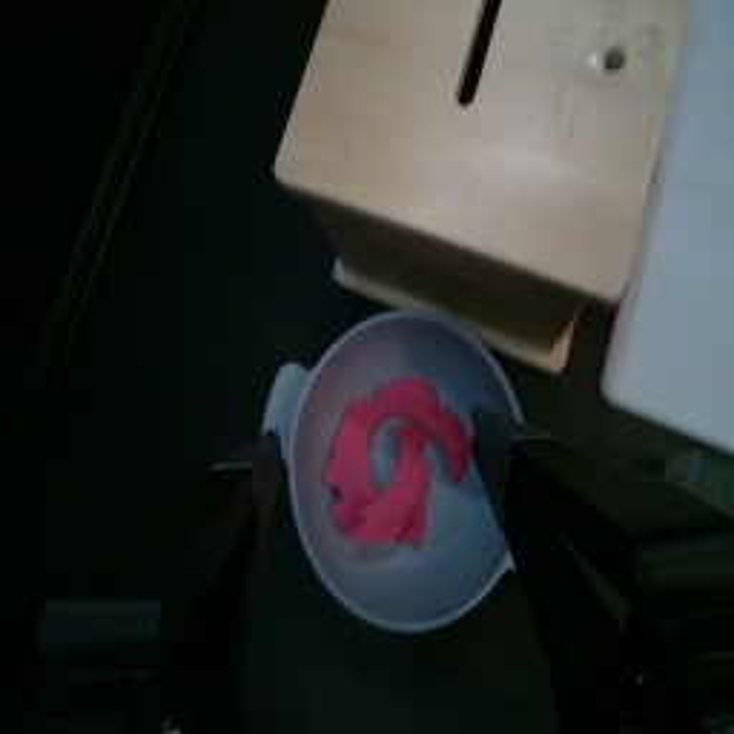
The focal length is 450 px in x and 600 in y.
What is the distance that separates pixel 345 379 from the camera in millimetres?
258

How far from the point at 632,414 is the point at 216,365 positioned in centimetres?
25.0

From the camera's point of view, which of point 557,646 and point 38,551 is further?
point 38,551

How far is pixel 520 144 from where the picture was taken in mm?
165

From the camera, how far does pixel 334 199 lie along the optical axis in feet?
0.584

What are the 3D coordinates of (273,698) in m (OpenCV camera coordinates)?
(-0.054, 0.144, 0.260)

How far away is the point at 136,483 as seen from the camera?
300 mm

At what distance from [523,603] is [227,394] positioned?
0.658 ft

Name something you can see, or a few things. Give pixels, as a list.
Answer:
- blue-grey bowl [316,563]

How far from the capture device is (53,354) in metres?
0.323

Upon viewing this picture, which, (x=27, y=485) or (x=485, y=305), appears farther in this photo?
(x=27, y=485)

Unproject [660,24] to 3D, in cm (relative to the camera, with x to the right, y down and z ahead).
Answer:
(10.6, -9.3, 15.9)

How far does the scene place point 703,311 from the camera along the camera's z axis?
0.761ft

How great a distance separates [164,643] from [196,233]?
11.04 inches

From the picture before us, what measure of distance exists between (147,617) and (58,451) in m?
0.309

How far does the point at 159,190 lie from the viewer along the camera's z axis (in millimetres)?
326

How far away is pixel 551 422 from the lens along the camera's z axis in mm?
248

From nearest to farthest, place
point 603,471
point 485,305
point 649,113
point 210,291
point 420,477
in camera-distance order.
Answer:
point 603,471 → point 649,113 → point 485,305 → point 420,477 → point 210,291
